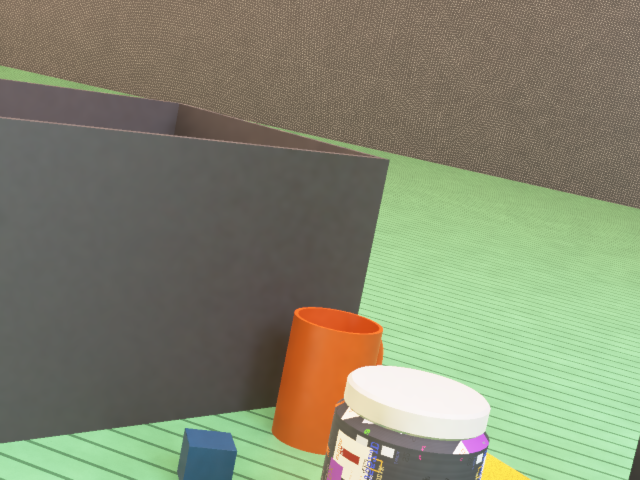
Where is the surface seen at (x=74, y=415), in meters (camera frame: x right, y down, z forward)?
(-0.175, 0.125, 0.764)

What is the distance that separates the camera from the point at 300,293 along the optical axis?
89.8 centimetres

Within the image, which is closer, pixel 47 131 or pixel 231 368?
pixel 47 131

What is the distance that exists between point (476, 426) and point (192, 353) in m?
0.311

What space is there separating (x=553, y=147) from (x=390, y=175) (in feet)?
3.022

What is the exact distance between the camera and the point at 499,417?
3.301ft

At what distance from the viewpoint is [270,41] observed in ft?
13.803

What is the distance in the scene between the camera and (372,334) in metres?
0.817

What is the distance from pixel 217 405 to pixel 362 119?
329.3 cm

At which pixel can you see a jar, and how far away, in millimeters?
(406, 428), 565 millimeters

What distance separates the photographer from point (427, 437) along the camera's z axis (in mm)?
566

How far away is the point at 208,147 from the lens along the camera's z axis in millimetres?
788

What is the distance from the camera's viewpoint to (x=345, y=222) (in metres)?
0.915

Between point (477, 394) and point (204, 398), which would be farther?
point (204, 398)

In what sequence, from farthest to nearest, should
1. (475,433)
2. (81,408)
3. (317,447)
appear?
(317,447)
(81,408)
(475,433)

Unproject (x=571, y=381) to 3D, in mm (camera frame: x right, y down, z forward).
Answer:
(279, 157, 1191)

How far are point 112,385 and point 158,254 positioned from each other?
0.332 ft

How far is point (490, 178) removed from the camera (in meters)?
3.791

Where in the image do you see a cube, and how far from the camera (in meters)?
(206, 455), 0.705 meters
